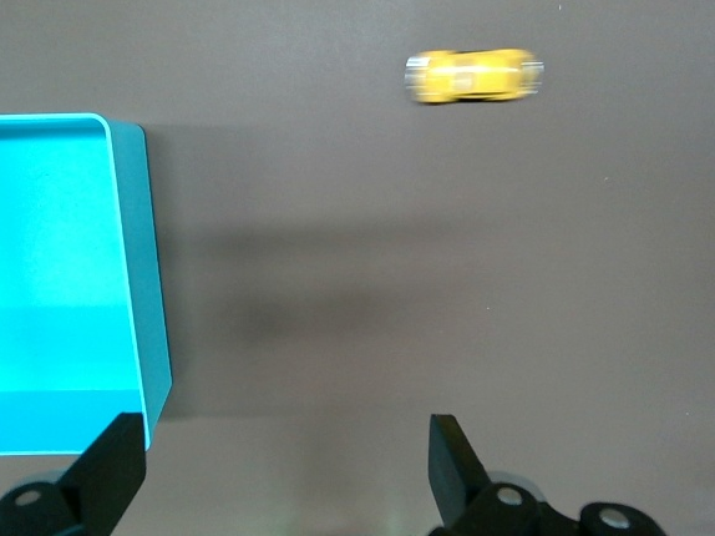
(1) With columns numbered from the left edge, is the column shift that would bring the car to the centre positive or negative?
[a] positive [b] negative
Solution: [b]
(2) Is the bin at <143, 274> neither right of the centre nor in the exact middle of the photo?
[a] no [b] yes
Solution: [b]
